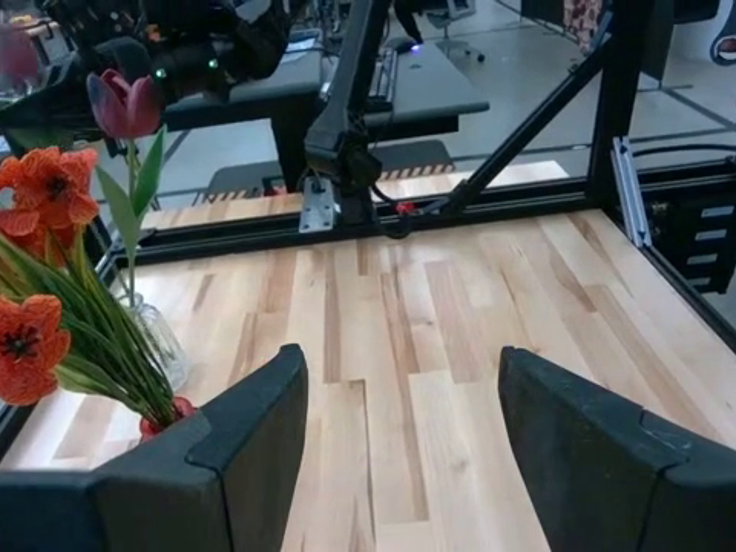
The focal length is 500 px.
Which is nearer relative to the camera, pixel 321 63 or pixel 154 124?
pixel 154 124

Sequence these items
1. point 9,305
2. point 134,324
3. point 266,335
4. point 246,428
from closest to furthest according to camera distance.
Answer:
1. point 246,428
2. point 9,305
3. point 134,324
4. point 266,335

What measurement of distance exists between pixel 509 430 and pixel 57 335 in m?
0.143

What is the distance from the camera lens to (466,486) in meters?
0.402

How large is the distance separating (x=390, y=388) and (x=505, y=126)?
9.828 feet

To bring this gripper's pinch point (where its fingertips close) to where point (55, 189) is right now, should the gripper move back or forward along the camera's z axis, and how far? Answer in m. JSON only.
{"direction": "forward", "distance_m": 0.110}

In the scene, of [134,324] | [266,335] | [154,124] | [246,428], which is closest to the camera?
[246,428]

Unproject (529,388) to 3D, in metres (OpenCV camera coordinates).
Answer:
(0.029, 0.020, 0.089)

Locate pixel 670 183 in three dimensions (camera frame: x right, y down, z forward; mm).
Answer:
(447, -137, 737)

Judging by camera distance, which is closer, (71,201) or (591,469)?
(591,469)

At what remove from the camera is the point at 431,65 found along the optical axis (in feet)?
4.125

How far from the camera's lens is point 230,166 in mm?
3242

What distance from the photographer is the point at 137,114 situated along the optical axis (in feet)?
1.186

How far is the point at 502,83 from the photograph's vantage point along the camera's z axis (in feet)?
12.772

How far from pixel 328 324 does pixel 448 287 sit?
15.6 centimetres

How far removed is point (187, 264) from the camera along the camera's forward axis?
2.400ft

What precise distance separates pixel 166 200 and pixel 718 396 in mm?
3003

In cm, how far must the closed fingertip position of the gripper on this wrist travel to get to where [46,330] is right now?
12.0

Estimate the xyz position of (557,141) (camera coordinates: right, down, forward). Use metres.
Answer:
(1.086, -0.770, 2.867)

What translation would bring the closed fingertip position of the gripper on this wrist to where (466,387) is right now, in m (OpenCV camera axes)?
(0.089, 0.089, 0.379)

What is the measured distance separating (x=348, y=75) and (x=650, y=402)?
0.503 meters

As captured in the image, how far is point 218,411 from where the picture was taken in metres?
0.073

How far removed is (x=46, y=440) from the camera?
0.486m

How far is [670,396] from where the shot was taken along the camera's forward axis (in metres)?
0.453

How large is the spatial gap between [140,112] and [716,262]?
32.89 inches

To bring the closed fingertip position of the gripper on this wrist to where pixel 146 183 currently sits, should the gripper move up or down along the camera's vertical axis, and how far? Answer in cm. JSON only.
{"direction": "up", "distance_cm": 9.6}

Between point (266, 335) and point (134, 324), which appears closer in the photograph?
point (134, 324)
